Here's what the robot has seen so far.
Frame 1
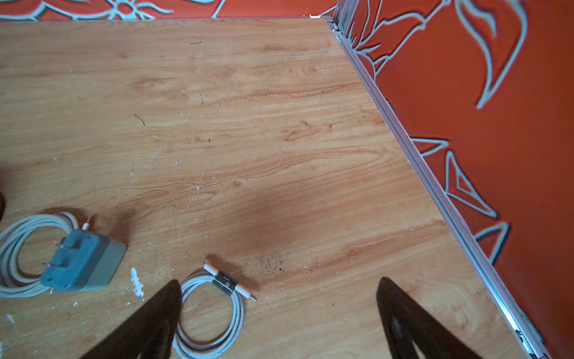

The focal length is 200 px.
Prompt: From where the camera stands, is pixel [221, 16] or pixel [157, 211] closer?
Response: Pixel [157, 211].

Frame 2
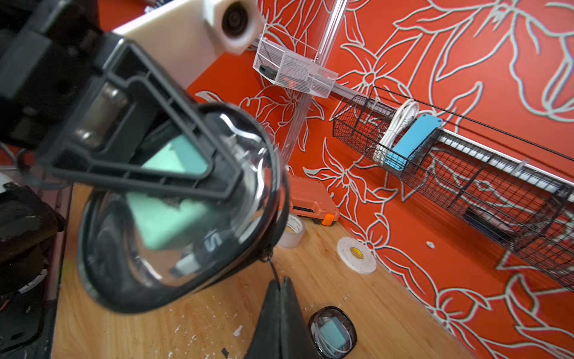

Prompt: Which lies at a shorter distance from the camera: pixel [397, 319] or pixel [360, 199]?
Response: Pixel [397, 319].

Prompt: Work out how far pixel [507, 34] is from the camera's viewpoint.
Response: 0.44 m.

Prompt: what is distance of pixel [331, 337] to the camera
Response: 0.37 m.

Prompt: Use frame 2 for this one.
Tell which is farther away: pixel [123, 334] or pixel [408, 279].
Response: Pixel [408, 279].

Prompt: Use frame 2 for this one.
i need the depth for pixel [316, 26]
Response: 0.73 m.

